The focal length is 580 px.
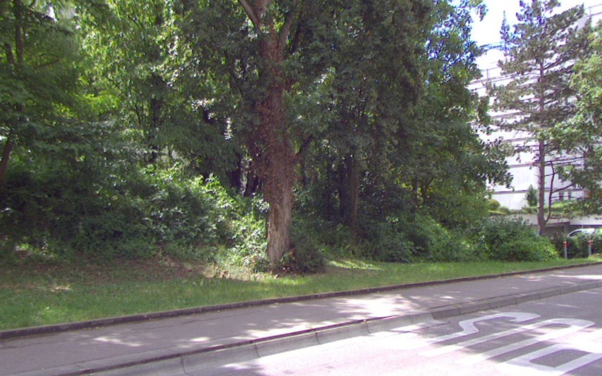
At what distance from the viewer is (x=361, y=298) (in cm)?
967

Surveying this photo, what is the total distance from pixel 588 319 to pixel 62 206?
36.4 feet

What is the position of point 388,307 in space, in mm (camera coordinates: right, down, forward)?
(1336, 1770, 8994)

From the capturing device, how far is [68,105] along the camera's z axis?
45.0ft

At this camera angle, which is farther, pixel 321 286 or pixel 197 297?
pixel 321 286

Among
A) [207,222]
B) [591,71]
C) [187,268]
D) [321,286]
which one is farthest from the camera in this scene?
[591,71]

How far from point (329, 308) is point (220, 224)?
7.44 m

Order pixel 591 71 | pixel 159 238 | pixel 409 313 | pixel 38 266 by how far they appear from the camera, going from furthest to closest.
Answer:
pixel 591 71 > pixel 159 238 > pixel 38 266 > pixel 409 313

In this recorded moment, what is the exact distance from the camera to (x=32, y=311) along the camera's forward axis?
7363 mm

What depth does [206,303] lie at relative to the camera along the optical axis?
27.4 ft

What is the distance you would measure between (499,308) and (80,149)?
805 cm

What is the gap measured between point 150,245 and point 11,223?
322 centimetres

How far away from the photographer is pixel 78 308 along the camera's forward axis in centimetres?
760

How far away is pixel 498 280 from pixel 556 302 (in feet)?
7.89

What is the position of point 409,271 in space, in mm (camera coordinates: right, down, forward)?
(2518, 1895, 13793)

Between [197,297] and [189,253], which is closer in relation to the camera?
[197,297]

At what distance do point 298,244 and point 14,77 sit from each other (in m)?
6.82

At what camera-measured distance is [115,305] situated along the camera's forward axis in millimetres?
7990

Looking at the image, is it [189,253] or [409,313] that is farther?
[189,253]

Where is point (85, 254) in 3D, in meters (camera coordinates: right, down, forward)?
(-4.74, 1.41, 12.31)

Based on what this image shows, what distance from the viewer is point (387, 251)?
19458 mm

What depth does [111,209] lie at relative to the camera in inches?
556

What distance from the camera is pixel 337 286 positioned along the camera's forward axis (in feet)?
34.7
